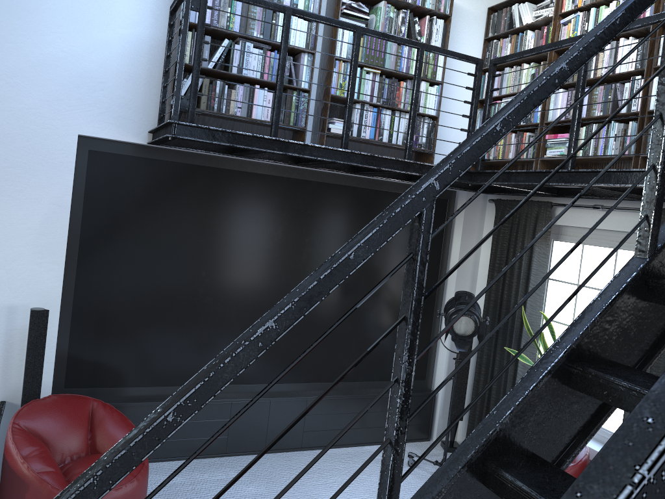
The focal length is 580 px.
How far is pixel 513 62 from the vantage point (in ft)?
16.5

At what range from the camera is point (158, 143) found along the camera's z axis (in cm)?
406

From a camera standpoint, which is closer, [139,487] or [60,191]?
[139,487]

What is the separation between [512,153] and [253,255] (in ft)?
7.76

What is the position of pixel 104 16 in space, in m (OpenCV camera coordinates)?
(-1.60, -1.47, 4.04)

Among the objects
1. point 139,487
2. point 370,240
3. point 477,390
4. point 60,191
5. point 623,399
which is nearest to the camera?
point 370,240

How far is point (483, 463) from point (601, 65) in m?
3.91

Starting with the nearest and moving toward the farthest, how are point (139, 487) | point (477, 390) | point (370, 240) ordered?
point (370, 240), point (139, 487), point (477, 390)

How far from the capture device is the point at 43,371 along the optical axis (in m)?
4.05

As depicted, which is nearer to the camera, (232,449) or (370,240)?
(370,240)

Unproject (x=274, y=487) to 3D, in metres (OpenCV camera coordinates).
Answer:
(-0.43, 1.95, 4.30)

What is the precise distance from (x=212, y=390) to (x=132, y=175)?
3798 millimetres

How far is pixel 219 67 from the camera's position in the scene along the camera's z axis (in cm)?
414

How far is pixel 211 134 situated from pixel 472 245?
3.00 meters

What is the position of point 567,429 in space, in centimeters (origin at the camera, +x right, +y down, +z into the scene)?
(46, 39, 112)

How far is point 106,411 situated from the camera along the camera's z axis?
3822 millimetres

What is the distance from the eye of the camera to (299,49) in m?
4.35

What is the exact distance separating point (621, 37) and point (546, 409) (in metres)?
3.81

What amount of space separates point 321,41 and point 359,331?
8.32 feet

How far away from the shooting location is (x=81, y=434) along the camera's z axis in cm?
362

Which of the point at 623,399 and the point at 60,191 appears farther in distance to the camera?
the point at 60,191

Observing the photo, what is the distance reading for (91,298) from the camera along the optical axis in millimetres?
4255

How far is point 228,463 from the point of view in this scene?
4.60 meters
